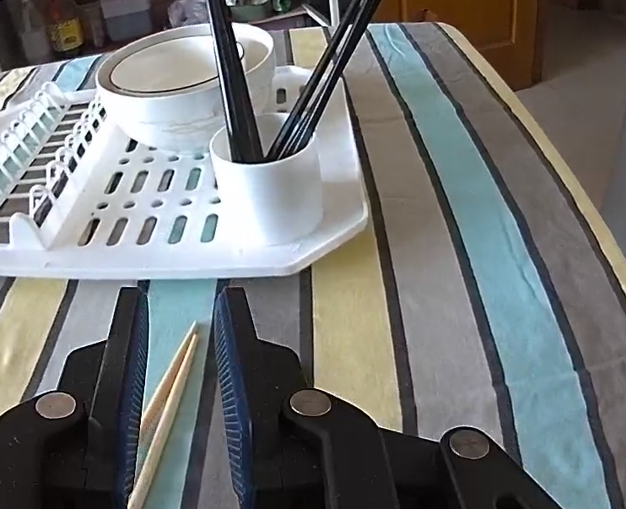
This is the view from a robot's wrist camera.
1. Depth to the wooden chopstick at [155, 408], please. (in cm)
25.6 centimetres
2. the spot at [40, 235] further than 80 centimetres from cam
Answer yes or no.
no
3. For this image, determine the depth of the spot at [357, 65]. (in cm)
55.3 centimetres
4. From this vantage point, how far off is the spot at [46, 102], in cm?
49.7 centimetres
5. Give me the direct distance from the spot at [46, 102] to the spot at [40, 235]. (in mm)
248 millimetres
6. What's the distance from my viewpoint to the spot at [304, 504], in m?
0.075 metres
